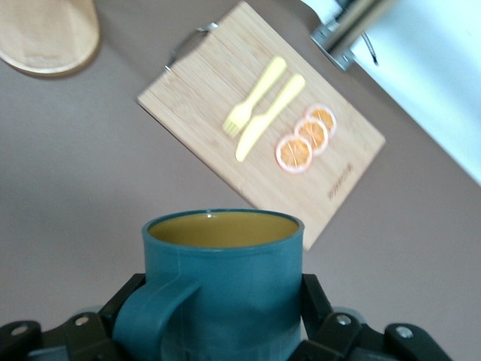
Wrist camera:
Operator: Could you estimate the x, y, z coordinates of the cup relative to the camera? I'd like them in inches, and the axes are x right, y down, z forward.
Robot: -0.4, 1.7, 4.3
